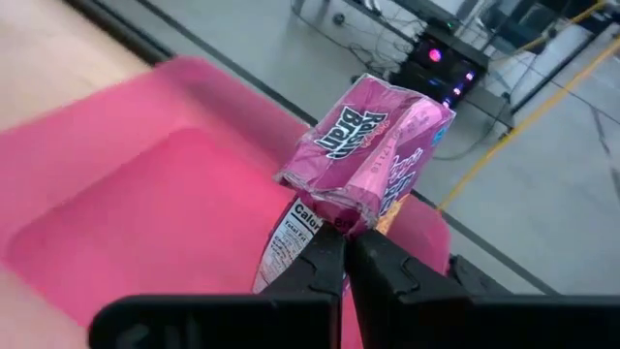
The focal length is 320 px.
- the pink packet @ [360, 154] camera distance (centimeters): 9.9
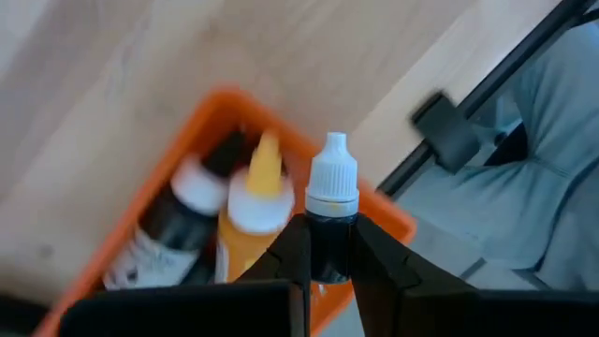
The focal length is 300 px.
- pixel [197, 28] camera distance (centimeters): 13.5
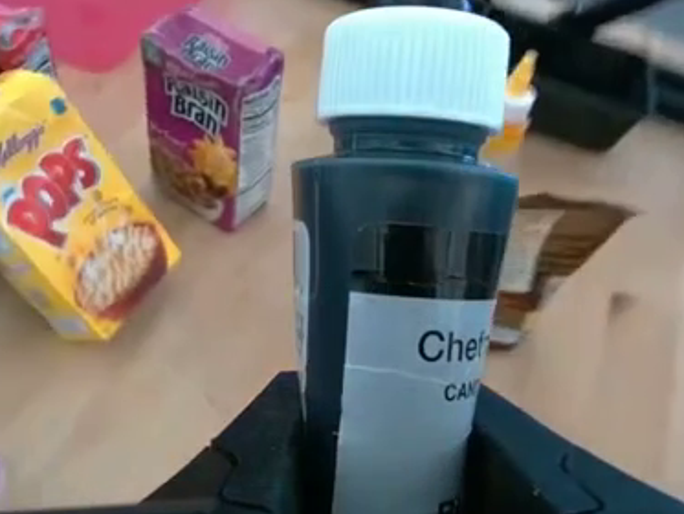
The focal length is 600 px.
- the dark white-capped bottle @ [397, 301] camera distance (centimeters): 7.4
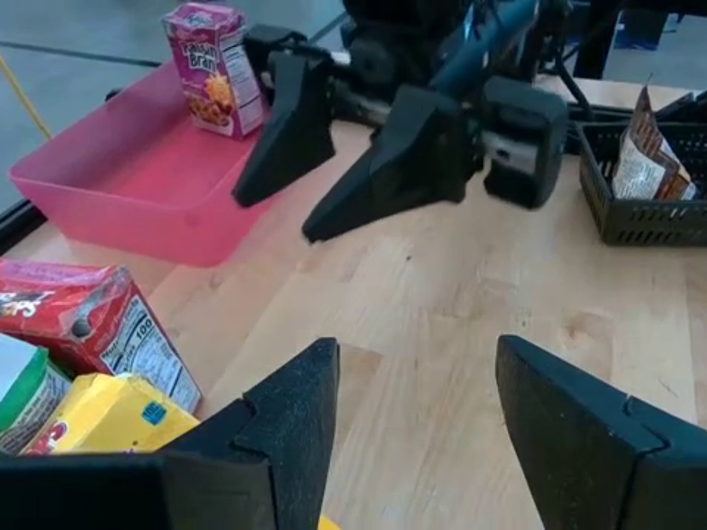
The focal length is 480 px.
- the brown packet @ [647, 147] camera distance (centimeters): 34.0
